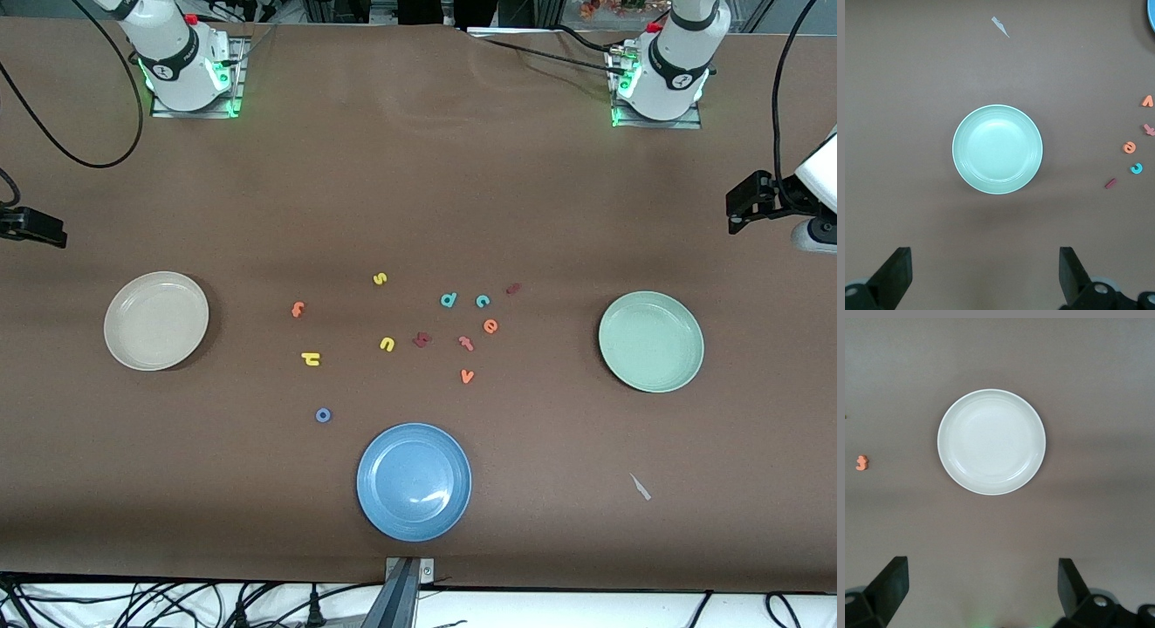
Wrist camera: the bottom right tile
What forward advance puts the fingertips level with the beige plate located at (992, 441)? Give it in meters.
0.333
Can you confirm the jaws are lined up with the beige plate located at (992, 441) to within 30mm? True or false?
False
